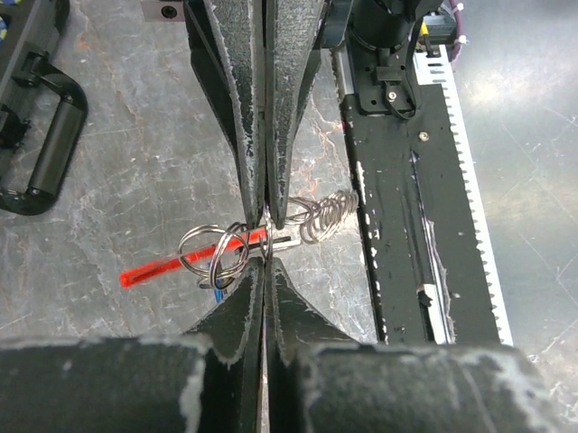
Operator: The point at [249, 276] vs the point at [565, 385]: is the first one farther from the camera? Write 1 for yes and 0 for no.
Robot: 0
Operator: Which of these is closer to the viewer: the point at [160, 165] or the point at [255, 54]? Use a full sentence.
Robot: Depth-wise, of the point at [160, 165] and the point at [255, 54], the nearer is the point at [255, 54].
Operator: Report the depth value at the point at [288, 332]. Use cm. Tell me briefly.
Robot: The point at [288, 332] is at a depth of 8.1 cm.
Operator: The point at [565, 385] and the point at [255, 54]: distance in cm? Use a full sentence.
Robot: Going straight from the point at [565, 385] to the point at [255, 54] covers 44.6 cm.
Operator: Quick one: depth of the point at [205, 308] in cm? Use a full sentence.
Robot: The camera sees the point at [205, 308] at a depth of 35.8 cm.
